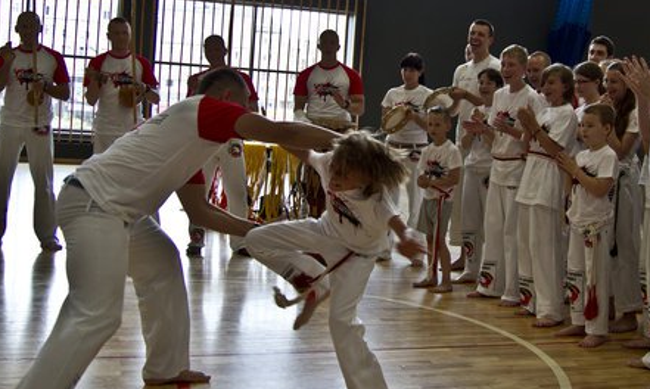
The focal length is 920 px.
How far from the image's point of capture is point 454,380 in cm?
440

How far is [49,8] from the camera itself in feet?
46.9

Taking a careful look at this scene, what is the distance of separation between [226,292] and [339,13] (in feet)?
31.3

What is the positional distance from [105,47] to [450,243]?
28.0 feet

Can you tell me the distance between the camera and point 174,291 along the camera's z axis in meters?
4.12

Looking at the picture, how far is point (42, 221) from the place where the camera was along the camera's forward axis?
7.51 m

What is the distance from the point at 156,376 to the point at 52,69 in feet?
13.6

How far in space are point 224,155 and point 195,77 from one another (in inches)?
30.2

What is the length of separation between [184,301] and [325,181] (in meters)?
0.88

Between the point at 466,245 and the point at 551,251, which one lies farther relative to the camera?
the point at 466,245

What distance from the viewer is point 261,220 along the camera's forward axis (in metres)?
9.16

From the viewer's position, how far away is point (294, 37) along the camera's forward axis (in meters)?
15.1

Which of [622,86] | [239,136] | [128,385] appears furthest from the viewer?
[622,86]

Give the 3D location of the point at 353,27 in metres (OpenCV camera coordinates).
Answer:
(0.46, -2.73, 15.07)

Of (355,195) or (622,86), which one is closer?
(355,195)

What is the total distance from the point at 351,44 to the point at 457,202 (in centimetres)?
790

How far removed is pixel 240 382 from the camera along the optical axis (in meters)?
4.26

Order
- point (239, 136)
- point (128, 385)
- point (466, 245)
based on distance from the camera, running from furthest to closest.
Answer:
point (466, 245) > point (128, 385) > point (239, 136)

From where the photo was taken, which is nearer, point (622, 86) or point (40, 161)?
point (622, 86)

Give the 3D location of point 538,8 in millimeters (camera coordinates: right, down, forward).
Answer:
(3697, -3223, 15834)

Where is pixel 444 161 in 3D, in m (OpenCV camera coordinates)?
(0.90, -0.25, 6.85)

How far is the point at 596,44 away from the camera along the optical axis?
714cm

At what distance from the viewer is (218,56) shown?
7741mm
